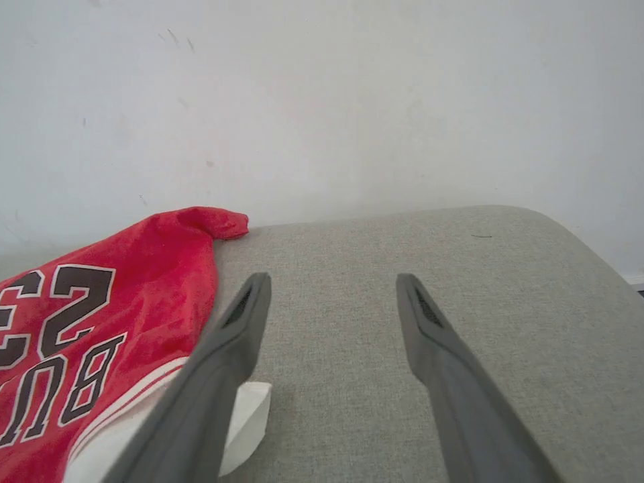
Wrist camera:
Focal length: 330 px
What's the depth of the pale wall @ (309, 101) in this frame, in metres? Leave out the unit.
0.432

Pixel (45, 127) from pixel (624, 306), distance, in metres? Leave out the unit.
0.697

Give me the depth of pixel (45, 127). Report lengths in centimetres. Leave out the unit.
45.6

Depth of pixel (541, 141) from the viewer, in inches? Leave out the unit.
18.0

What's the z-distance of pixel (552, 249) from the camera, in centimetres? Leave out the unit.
32.3

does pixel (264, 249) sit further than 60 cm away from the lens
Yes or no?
no

